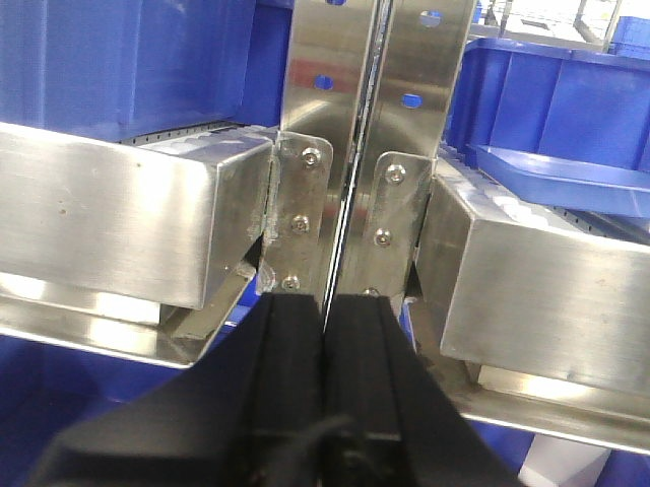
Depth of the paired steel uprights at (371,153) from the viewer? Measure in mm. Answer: 337 mm.
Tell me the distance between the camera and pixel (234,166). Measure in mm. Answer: 230 mm.
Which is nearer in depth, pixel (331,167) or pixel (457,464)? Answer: Pixel (457,464).
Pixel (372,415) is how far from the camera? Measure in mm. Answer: 73 mm.
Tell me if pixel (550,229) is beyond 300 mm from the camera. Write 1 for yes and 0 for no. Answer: 0
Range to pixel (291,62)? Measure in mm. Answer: 325 mm.
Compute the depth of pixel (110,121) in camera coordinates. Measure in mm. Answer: 359 mm.
